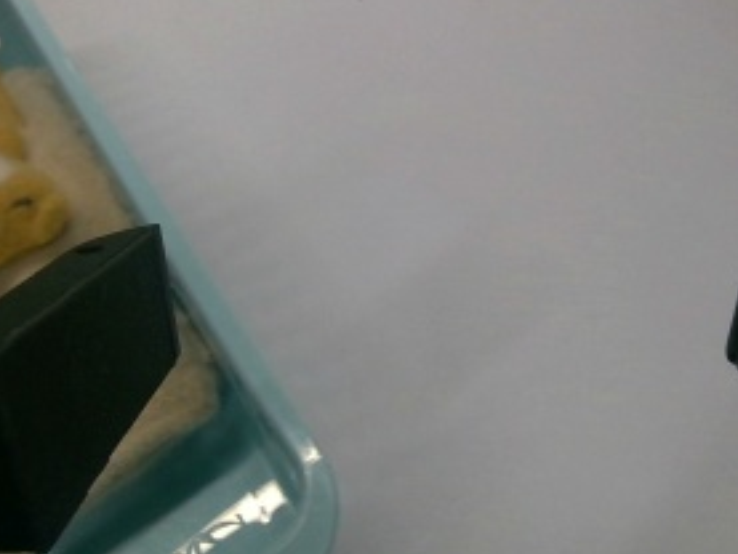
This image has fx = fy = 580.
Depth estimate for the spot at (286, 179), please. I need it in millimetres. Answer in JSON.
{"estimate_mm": 265}
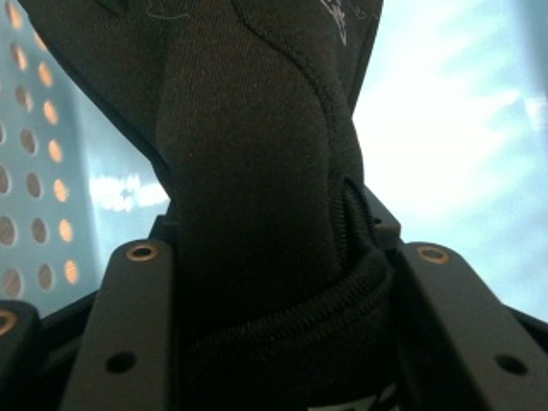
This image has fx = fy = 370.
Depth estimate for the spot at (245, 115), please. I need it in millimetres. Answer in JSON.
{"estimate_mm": 71}
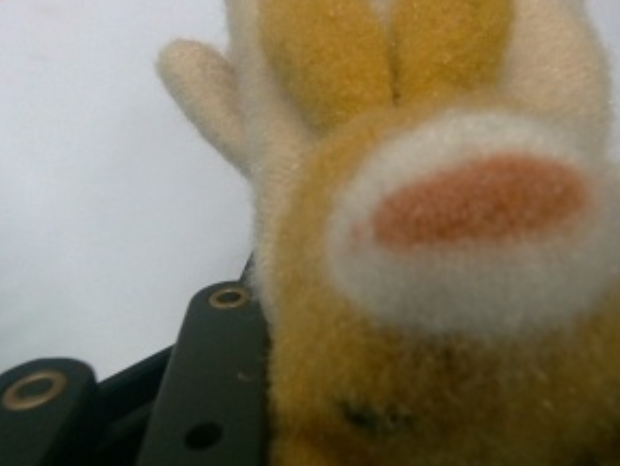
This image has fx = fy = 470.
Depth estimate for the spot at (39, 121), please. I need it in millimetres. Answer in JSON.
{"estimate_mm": 252}
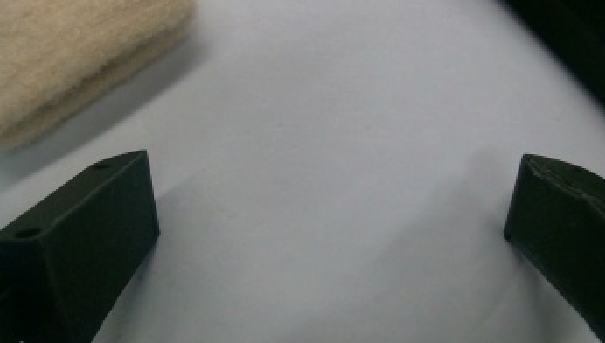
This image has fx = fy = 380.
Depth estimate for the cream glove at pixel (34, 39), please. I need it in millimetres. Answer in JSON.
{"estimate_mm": 97}
